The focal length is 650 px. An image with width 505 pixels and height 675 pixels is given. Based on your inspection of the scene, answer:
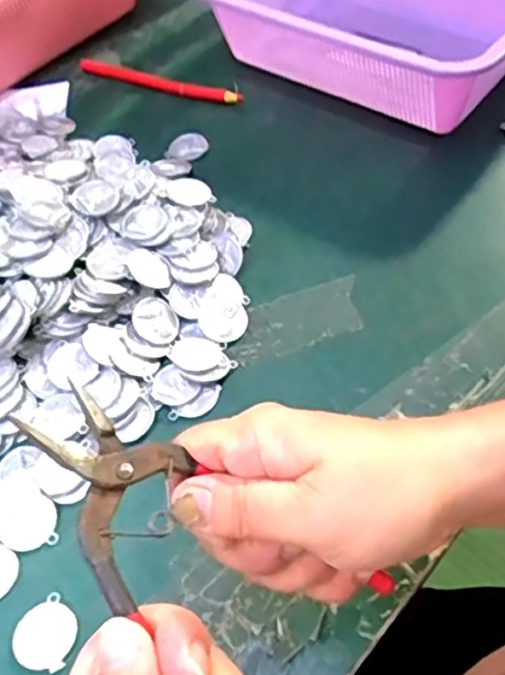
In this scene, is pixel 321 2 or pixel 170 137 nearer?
pixel 170 137

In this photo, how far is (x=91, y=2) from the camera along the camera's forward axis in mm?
592

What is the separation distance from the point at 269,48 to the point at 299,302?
8.87 inches

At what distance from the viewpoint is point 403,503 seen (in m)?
0.209

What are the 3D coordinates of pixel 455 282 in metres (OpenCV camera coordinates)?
(0.127, -0.034, 0.401)

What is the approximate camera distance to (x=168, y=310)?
40.7 cm

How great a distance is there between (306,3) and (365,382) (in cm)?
40.3

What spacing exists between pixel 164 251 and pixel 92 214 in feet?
0.174

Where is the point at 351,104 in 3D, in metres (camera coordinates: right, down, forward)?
(0.077, -0.179, 0.506)

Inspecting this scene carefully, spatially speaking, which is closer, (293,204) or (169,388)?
(169,388)

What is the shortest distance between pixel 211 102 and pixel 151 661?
45.6cm

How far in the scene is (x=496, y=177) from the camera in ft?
1.485

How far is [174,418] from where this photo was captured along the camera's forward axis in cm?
37.4

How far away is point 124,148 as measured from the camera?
51.1 cm

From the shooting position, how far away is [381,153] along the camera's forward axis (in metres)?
0.484

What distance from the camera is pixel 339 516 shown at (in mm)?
207

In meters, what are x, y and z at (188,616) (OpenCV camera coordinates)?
(-0.019, 0.085, 0.197)

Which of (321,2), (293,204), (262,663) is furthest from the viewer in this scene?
(321,2)

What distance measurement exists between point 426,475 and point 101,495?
10.7cm

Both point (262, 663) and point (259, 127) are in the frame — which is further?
point (259, 127)

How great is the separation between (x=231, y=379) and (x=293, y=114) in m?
0.246

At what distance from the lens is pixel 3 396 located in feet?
1.242

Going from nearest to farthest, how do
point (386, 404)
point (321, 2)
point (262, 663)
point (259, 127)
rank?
point (262, 663), point (386, 404), point (259, 127), point (321, 2)
